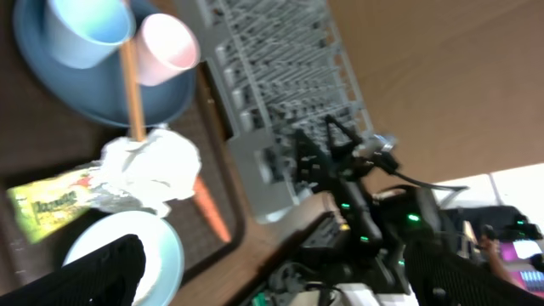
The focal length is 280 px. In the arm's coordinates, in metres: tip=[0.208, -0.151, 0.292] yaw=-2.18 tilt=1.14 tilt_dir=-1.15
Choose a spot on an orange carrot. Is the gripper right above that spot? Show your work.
Orange carrot: at (205, 201)
Going straight down, the gripper lands at: (46, 268)
Offset right in the picture ≈ 0.159 m
Offset up in the picture ≈ 0.100 m
Picture right, in the arm's axes = (cos(yaw), sin(yaw)) = (cos(-2.18), sin(-2.18)) = (-0.572, -0.820)
Picture up, in the arm's axes = (-sin(yaw), cos(yaw)) = (0.820, -0.572)
Move = offset right · picture right + offset up · picture up = 0.159 · (-0.572, -0.820) + 0.100 · (0.820, -0.572) = (-0.009, -0.188) m
New position = tip + move = (0.208, -0.151) + (-0.009, -0.188) = (0.199, -0.339) m
Distance to move = √((-0.009)² + (-0.188)²) = 0.188 m
Lined up (within 0.02 m)? 0.188 ≥ 0.02, so no
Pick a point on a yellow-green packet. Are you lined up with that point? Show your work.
Yellow-green packet: at (49, 201)
Going straight down, the gripper lands at: (46, 268)
Offset right in the picture ≈ -0.022 m
Offset up in the picture ≈ 0.061 m
Picture right, in the arm's axes = (cos(yaw), sin(yaw)) = (cos(-2.18), sin(-2.18)) = (-0.572, -0.820)
Picture up, in the arm's axes = (-sin(yaw), cos(yaw)) = (0.820, -0.572)
Move = offset right · picture right + offset up · picture up = -0.022 · (-0.572, -0.820) + 0.061 · (0.820, -0.572) = (0.063, -0.017) m
New position = tip + move = (0.208, -0.151) + (0.063, -0.017) = (0.271, -0.168) m
Distance to move = √(0.063² + (-0.017)²) = 0.065 m
Lined up (within 0.02 m)? 0.065 ≥ 0.02, so no
